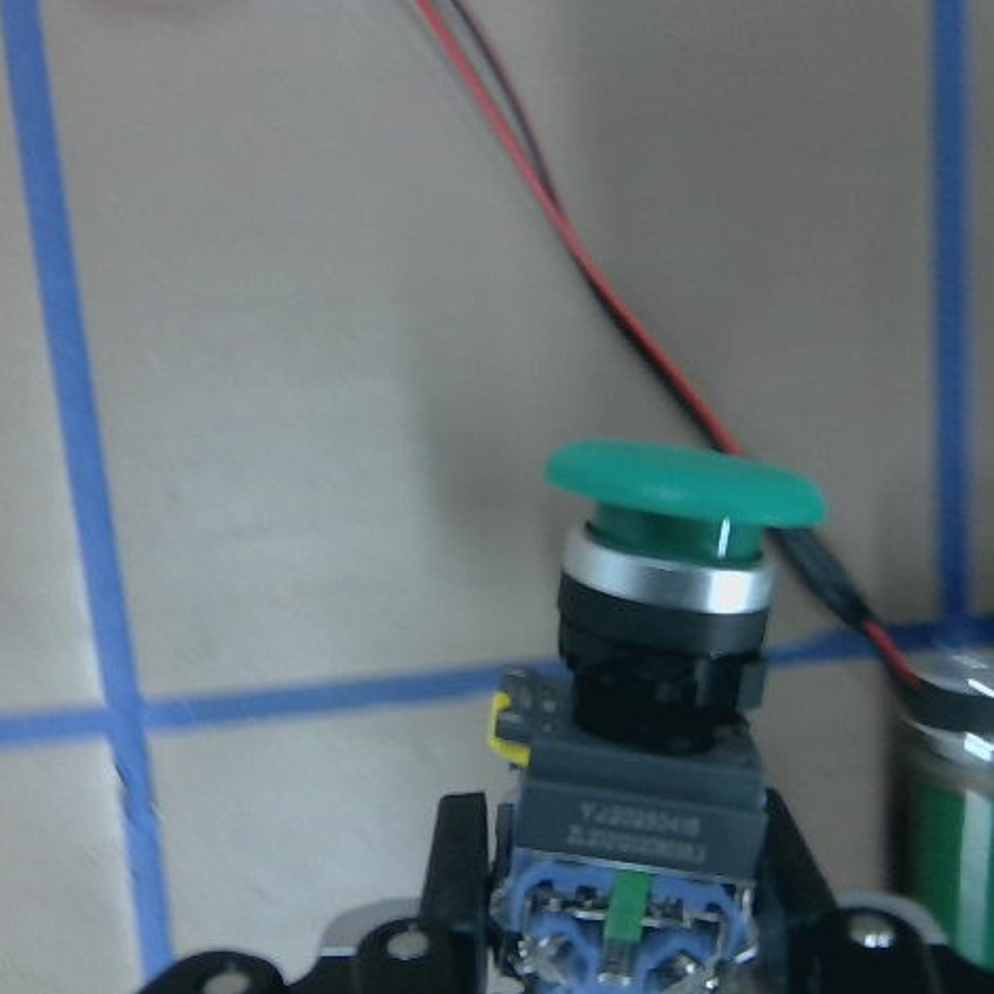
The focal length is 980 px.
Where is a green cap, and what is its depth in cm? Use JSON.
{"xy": [673, 504], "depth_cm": 13.5}
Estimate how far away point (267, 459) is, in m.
0.269
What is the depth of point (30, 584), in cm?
26.9
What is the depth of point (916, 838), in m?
0.235
